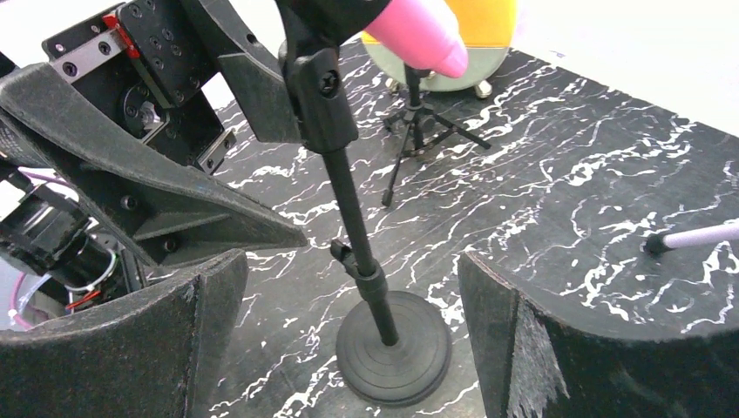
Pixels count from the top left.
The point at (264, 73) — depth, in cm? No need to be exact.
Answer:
21 cm.
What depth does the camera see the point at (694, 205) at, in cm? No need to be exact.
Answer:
41 cm.
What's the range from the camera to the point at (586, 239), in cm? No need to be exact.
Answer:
41 cm.
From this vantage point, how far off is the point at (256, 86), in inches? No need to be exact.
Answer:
9 in.
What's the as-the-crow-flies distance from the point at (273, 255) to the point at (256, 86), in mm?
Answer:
289 mm.
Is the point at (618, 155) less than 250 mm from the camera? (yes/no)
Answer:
No.
